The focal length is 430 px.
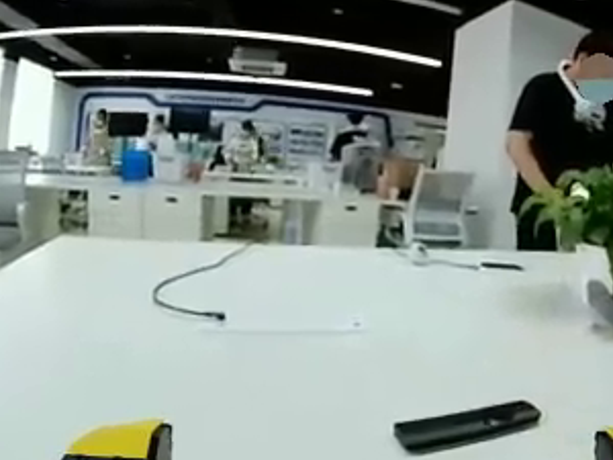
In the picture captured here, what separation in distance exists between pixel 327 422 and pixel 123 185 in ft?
8.981

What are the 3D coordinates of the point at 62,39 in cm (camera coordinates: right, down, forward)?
(-316.6, -226.4, 439.2)

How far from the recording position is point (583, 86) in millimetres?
1345

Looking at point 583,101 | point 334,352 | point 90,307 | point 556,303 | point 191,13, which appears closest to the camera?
point 334,352

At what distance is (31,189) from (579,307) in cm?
330.6

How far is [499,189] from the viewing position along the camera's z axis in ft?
9.704

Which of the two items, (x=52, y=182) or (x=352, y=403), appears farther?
(x=52, y=182)

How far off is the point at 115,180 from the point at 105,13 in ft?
7.865

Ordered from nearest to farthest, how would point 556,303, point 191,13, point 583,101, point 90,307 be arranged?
point 90,307 < point 556,303 < point 583,101 < point 191,13

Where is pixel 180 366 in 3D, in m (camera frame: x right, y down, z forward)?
(-0.151, 0.158, 0.474)

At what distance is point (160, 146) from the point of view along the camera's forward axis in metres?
3.383

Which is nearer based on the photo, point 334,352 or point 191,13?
point 334,352

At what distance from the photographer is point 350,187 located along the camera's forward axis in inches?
132.10

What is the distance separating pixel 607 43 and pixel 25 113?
18.176 ft

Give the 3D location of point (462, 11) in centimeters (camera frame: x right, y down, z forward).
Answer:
(132.9, -197.5, 332.7)

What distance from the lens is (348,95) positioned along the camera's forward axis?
15.704 ft

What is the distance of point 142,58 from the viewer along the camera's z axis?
4948mm

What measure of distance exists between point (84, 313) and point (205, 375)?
0.854ft

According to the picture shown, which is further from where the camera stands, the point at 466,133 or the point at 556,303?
the point at 466,133

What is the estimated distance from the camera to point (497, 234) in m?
2.888

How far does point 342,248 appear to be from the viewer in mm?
1185

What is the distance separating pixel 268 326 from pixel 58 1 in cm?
463.7

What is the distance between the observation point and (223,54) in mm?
4882
